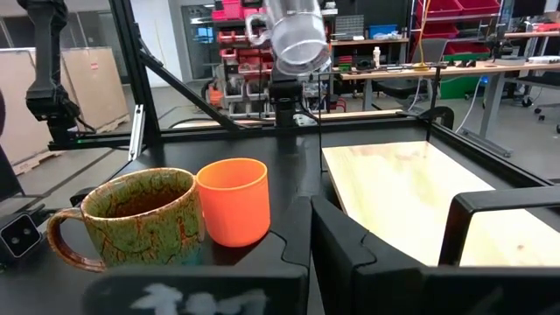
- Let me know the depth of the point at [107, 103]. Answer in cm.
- 391.7 centimeters from the camera.
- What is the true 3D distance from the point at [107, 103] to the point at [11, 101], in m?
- That's roughly 1.086 meters.
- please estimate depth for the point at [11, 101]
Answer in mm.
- Estimated at 2908 millimeters.
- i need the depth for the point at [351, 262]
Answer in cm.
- The point at [351, 262] sits about 6.0 centimeters away.
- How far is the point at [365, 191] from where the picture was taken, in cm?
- I'd estimate 38.1 centimeters.
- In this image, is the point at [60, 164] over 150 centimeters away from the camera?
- yes
